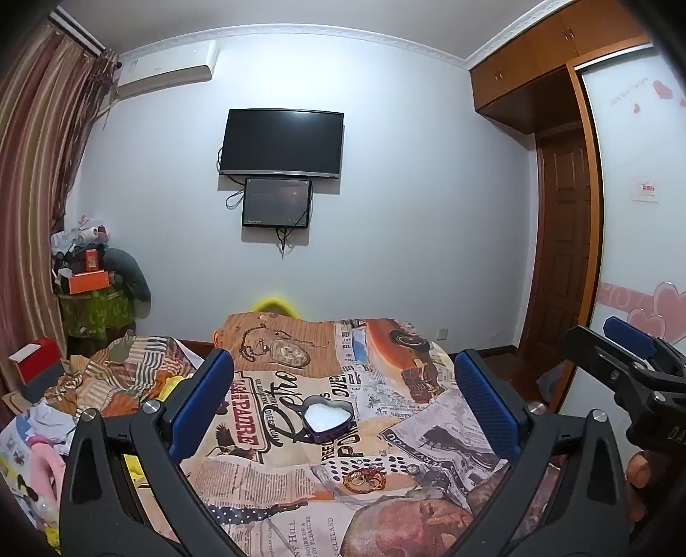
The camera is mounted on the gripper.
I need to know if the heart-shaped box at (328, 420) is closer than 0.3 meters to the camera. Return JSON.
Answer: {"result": false}
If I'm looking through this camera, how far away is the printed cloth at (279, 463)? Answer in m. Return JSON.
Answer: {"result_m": 0.34}
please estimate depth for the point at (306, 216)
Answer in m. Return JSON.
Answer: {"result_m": 1.48}
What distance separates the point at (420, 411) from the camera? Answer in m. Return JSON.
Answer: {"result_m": 0.51}
